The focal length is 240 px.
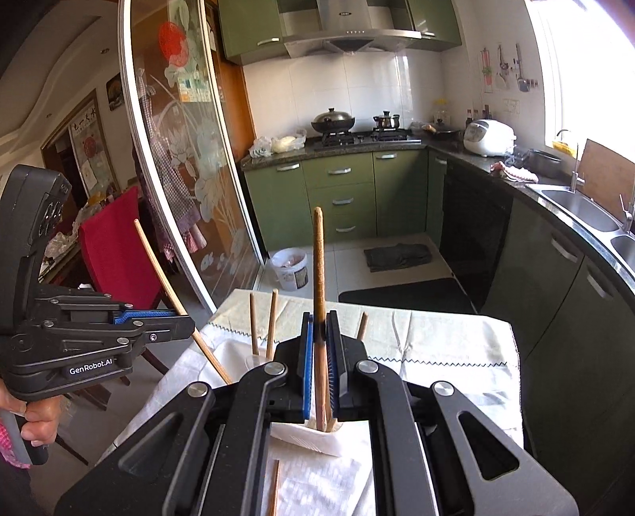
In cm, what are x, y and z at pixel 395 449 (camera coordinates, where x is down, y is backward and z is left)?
(4.4, -4.3, -1.9)

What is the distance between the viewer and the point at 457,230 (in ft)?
4.07

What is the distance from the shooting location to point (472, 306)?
1193 millimetres

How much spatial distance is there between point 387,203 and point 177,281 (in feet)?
6.15

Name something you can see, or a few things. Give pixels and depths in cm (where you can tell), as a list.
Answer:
- small holder [326, 428]
- darker chopstick [318, 278]: 13.8 cm

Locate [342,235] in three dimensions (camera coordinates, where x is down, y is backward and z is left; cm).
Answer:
(-19.7, -184.2, -20.3)

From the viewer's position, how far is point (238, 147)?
1551 millimetres

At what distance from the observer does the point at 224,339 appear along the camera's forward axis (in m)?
0.44

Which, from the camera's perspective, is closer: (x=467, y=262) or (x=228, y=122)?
(x=467, y=262)

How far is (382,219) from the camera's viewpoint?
5.726 ft

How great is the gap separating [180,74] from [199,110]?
254mm

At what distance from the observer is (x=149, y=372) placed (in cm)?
117.0

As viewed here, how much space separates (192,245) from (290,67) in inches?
65.44

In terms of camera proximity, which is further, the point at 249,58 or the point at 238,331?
the point at 249,58

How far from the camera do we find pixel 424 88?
156.7 centimetres

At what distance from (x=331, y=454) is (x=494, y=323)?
0.35 metres

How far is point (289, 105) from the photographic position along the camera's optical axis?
5.662ft

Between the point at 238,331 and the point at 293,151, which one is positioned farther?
the point at 293,151
